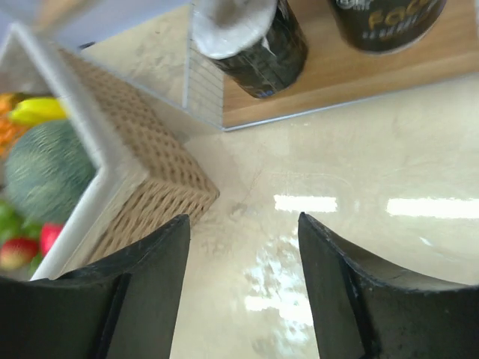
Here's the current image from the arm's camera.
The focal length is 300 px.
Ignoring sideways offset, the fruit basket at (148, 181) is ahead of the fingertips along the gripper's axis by 0.114 m.
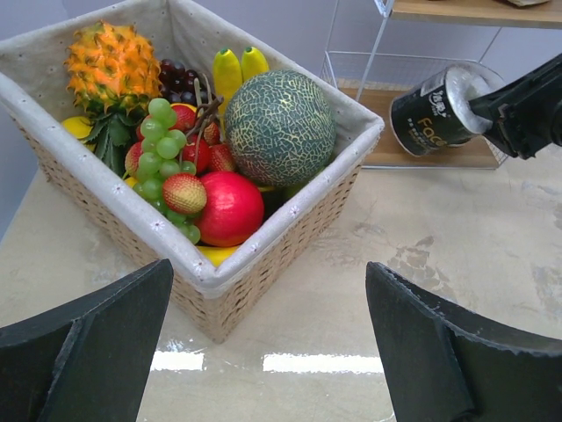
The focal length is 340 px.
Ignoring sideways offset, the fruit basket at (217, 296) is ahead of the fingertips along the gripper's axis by 0.047 m.
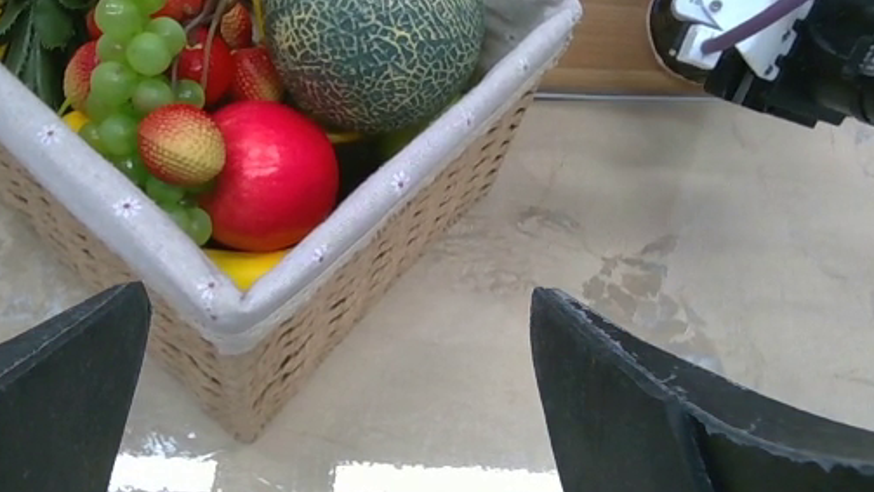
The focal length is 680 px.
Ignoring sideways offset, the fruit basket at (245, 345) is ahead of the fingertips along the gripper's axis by 0.049 m.
